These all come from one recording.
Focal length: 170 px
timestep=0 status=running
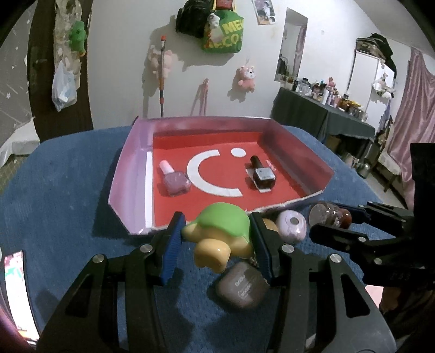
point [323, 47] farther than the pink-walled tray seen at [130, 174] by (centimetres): 100
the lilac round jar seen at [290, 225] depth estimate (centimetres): 20
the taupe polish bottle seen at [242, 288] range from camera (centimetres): 14
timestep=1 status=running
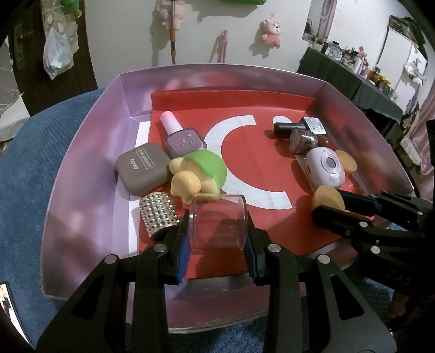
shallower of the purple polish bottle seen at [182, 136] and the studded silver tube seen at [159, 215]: studded silver tube
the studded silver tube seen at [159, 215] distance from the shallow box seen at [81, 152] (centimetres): 7
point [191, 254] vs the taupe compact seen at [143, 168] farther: taupe compact seen at [143, 168]
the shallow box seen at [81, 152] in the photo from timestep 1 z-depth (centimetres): 9
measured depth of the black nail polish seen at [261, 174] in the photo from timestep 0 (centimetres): 28
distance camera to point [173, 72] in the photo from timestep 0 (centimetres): 118
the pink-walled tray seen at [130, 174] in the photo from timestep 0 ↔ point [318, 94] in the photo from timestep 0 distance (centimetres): 186
